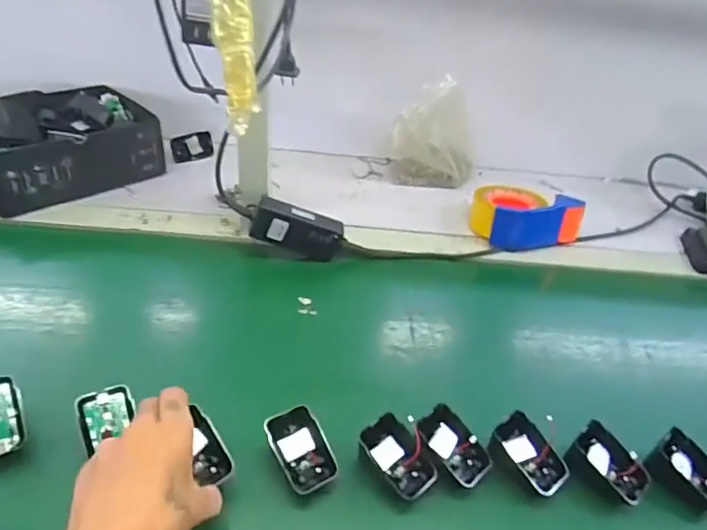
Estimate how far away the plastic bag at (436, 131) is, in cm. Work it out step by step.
Opposite edges: (448, 74), (447, 187)
Actual size: about 18.5 cm
Apparent size = sqrt((448 - 447)^2 + (187 - 74)^2) = 113 px
Focal length: about 520 px
Distance = focal length * actual size / apparent size = 520 * 18.5 / 113 = 85.1 cm
